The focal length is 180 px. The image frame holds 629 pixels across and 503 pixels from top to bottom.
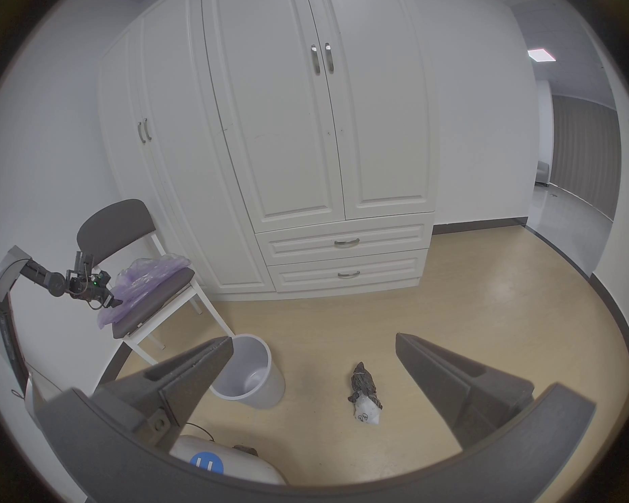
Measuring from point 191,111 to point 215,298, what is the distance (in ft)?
3.436

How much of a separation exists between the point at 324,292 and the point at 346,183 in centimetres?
58.0

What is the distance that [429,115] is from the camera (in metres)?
0.463

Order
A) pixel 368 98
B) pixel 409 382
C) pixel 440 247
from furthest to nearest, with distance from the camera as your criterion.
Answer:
1. pixel 440 247
2. pixel 409 382
3. pixel 368 98

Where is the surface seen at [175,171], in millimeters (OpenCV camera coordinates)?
(-606, -352, 596)

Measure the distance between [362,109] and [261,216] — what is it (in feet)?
1.832

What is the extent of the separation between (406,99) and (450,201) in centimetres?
106.6

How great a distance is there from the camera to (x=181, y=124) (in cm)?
49.1

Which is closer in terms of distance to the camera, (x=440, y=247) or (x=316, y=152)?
(x=316, y=152)

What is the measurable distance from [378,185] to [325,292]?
1.981 feet

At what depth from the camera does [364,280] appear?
0.878 meters

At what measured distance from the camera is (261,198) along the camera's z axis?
67.0 cm

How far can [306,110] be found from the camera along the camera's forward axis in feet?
1.615

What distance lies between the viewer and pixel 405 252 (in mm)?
775

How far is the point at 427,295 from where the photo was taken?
83.7 cm

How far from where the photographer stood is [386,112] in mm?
481

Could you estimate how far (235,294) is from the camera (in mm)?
1001

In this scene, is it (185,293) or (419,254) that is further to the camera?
(419,254)

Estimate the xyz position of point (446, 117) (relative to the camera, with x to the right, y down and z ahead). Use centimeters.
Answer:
(91.4, -91.7, 84.0)

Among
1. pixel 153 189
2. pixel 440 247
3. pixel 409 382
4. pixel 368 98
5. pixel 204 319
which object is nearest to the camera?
pixel 368 98

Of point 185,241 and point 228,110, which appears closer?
point 228,110

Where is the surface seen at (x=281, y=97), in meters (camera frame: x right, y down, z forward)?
(-0.109, -0.520, 0.466)

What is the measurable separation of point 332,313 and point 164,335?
3.508 ft
